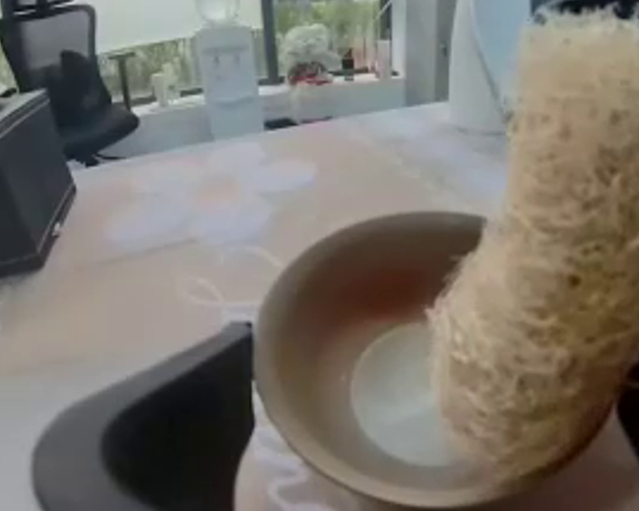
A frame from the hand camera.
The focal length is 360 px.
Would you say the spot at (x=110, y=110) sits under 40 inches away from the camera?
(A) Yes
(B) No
(B) No
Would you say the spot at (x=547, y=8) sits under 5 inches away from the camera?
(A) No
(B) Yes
(B) Yes
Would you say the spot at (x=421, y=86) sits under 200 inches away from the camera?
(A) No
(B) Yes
(B) Yes
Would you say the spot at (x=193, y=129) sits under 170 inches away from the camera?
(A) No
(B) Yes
(B) Yes
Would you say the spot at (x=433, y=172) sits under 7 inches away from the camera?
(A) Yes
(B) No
(B) No
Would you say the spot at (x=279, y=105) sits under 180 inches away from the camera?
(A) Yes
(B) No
(A) Yes
